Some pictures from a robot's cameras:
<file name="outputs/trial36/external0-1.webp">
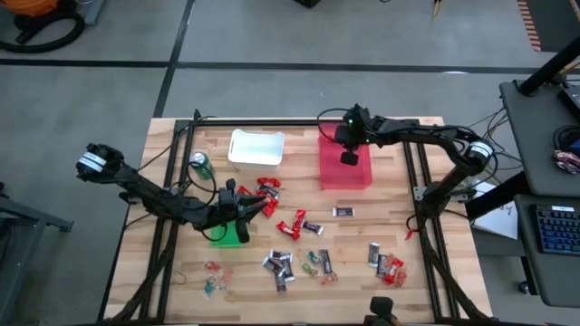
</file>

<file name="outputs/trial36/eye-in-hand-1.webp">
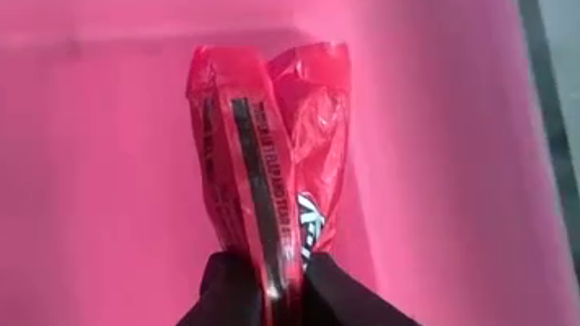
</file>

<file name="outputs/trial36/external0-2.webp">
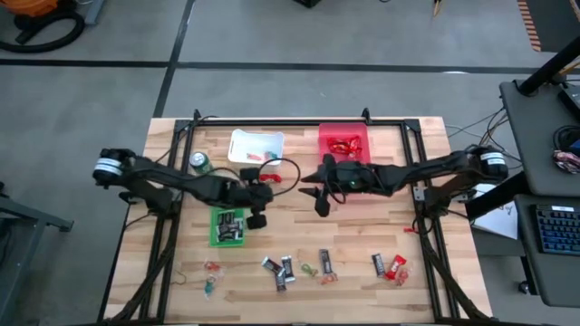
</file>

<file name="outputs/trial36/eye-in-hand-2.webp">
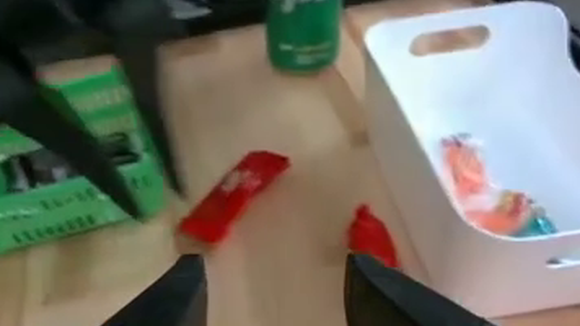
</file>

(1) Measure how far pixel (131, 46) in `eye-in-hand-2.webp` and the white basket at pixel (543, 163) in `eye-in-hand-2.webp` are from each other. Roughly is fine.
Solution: 300 mm
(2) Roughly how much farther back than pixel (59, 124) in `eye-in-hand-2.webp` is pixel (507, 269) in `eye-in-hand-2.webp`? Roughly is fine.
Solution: 56 mm
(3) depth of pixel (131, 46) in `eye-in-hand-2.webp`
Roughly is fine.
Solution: 200 mm
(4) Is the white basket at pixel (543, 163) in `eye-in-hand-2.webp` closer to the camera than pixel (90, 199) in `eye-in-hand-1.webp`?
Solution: no
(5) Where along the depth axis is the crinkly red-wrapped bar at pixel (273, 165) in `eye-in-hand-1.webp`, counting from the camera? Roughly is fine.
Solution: 101 mm
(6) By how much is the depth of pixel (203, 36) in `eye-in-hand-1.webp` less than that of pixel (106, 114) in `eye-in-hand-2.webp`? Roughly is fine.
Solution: 229 mm
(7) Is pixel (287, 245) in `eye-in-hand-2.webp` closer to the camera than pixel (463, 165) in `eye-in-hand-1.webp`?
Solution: no
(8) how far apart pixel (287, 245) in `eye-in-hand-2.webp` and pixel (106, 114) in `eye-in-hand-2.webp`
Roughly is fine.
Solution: 178 mm
